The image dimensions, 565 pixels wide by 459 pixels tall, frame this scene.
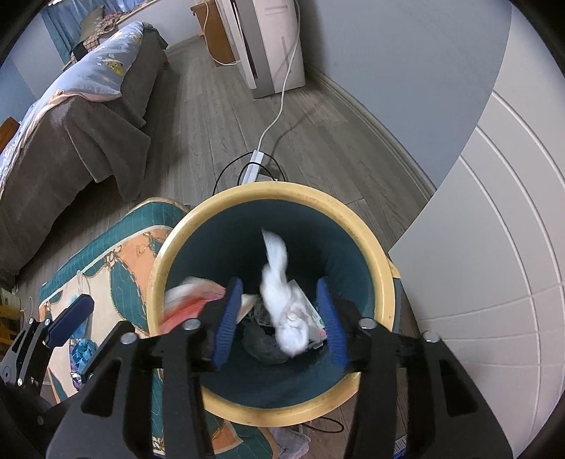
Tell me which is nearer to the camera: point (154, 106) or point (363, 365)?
point (363, 365)

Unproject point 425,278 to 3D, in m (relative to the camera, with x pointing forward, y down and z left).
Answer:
(0.306, 0.080, -0.250)

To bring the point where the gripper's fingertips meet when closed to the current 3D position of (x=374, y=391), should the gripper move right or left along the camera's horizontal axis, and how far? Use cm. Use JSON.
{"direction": "right", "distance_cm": 2.6}

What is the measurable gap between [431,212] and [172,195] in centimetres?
68.1

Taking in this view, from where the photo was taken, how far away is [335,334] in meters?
0.082

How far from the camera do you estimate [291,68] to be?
0.687 metres

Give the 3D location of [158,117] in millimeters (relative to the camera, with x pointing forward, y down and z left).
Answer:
(906, -608, 645)

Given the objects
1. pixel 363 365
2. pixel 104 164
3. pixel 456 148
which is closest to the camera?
pixel 363 365

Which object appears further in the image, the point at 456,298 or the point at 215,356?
the point at 456,298

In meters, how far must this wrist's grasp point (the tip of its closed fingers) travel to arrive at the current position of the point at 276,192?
0.141

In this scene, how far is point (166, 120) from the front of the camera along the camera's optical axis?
2.832 feet

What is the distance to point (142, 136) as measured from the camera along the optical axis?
645mm

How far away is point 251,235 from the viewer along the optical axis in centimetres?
30.1

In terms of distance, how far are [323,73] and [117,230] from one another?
85.9 cm

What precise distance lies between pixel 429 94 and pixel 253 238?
449 mm

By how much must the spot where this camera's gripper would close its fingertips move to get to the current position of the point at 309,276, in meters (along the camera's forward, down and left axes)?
(0.273, 0.048, -0.054)

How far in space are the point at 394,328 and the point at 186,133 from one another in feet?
2.990

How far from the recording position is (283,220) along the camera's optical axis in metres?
0.278

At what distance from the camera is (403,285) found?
400 millimetres

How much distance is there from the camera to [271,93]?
0.781 metres

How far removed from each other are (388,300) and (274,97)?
34.09 inches

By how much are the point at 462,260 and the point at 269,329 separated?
33.6 cm

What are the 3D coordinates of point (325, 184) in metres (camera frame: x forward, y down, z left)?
(0.554, -0.124, -0.120)

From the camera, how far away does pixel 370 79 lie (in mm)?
456

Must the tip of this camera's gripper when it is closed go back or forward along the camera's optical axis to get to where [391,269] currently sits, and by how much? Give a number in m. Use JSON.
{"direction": "forward", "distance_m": 0.058}

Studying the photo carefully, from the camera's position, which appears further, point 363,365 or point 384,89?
point 384,89

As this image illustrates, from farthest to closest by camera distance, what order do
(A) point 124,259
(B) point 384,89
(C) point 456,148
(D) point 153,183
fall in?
1. (D) point 153,183
2. (B) point 384,89
3. (C) point 456,148
4. (A) point 124,259
